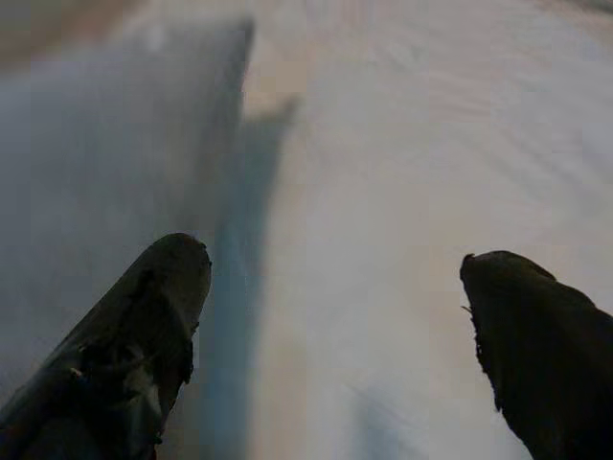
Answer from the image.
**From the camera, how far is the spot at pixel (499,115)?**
0.293 meters

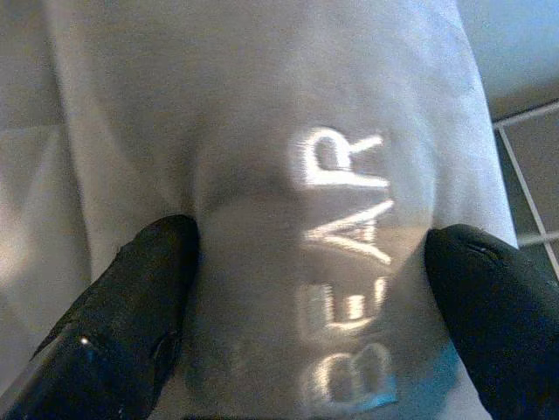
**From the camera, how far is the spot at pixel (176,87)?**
0.084 meters

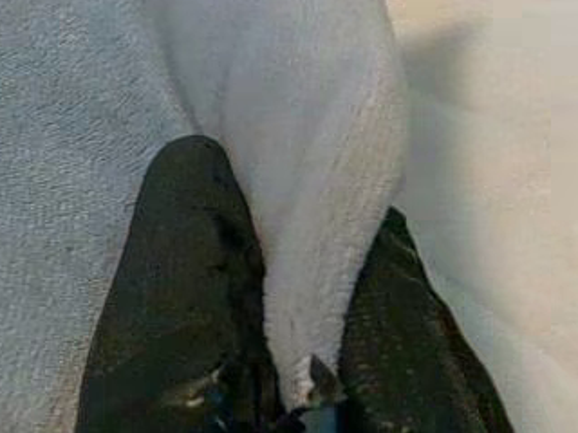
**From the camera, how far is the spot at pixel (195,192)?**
0.075 meters

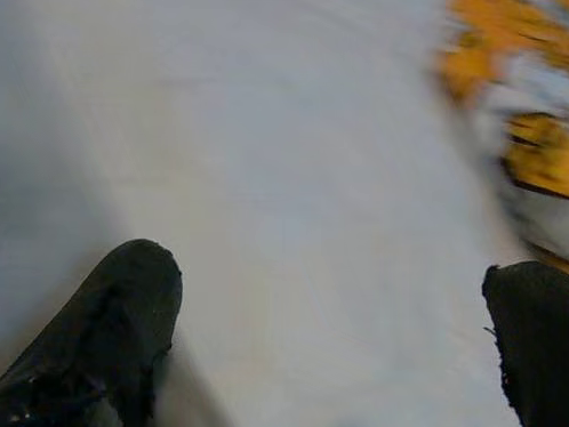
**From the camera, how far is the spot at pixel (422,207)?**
0.332 meters

